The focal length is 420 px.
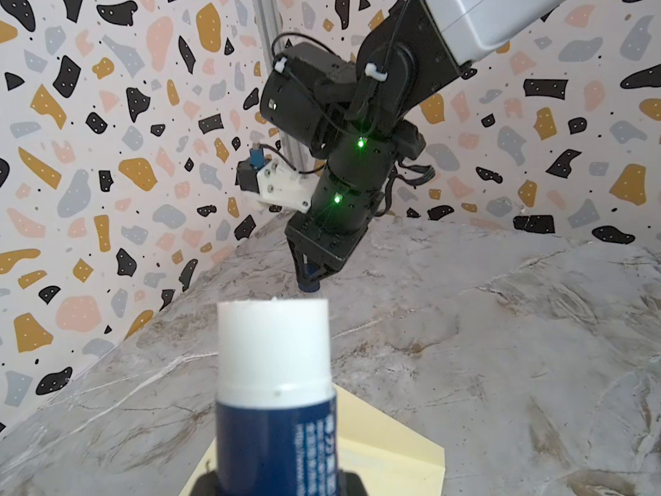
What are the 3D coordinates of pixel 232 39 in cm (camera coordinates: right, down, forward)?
(-17.2, -32.8, 70.3)

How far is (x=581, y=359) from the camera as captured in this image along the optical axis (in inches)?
17.44

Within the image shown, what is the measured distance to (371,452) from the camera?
0.383m

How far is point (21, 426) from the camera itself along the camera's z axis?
462 millimetres

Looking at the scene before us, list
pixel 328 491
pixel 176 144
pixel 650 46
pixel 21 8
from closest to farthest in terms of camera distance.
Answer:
pixel 328 491 → pixel 21 8 → pixel 650 46 → pixel 176 144

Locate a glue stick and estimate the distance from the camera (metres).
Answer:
(273, 376), 0.070 metres

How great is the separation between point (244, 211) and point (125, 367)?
0.355 metres

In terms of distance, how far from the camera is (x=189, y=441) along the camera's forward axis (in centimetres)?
41.5

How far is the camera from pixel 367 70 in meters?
0.302

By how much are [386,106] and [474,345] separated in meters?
0.282

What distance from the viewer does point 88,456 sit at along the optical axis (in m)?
0.414

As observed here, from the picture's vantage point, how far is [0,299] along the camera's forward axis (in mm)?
458

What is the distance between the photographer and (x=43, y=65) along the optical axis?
0.468 metres

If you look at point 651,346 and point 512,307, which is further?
point 512,307

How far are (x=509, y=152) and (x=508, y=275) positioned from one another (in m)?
0.209

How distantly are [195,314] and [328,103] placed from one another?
0.374 meters

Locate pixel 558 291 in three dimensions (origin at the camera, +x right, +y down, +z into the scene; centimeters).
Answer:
(26.8, 5.1, 53.0)
